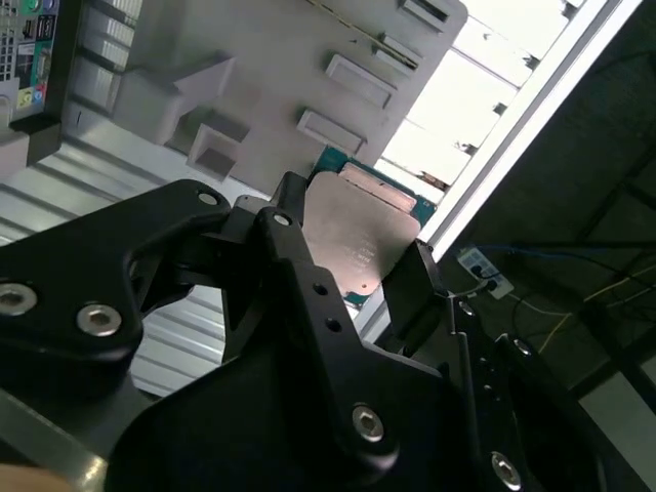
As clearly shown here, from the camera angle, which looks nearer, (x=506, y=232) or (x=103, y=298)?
(x=103, y=298)

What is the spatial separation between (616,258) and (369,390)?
155.6 centimetres

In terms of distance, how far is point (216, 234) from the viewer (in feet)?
0.336

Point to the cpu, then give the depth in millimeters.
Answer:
[359,241], 148 millimeters

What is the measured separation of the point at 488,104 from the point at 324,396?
1.092 feet

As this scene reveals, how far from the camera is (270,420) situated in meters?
0.064

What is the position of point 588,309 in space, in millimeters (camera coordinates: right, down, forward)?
(894, 225, 1369)

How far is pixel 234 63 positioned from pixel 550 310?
1462mm

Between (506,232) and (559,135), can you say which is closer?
(559,135)

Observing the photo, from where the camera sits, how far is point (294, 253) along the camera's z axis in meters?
0.098

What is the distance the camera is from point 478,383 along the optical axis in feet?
0.280

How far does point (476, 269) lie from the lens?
4.425 ft

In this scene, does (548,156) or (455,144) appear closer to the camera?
(455,144)

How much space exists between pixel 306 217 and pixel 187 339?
0.393m

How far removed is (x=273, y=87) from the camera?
1.074 ft

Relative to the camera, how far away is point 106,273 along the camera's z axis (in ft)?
0.228

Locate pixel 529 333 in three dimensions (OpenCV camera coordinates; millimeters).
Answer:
(755, 337, 1500)

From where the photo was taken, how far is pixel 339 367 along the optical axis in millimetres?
69
